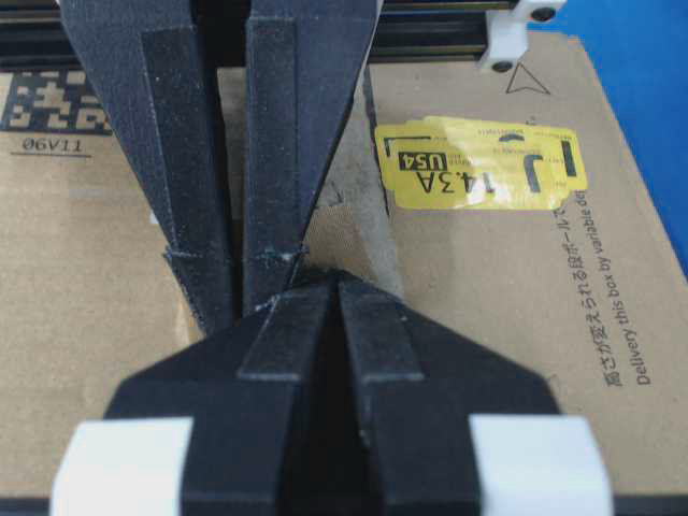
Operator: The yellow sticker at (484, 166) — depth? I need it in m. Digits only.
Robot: 0.198
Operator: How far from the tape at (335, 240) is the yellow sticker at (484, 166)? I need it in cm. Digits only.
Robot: 5.2
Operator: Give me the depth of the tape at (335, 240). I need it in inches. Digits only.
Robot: 7.0
